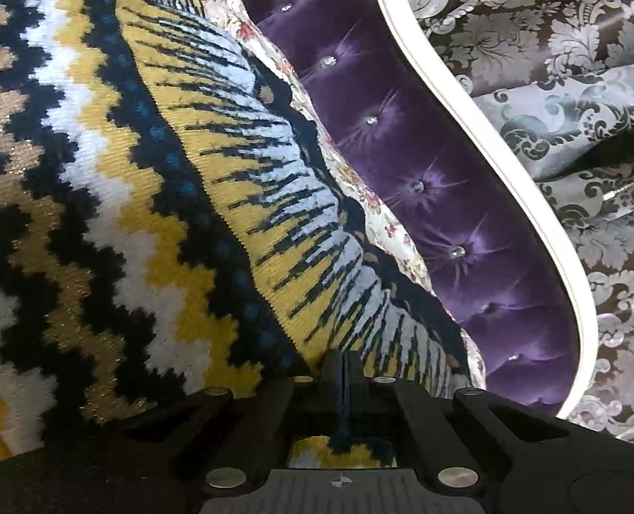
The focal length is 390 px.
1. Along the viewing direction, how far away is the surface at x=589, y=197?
Approx. 41.1 cm.
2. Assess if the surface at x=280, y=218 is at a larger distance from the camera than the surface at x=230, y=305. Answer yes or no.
Yes.
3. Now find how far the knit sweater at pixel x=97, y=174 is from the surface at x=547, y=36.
Approx. 54.0 cm.
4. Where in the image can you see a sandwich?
Sandwich not found.
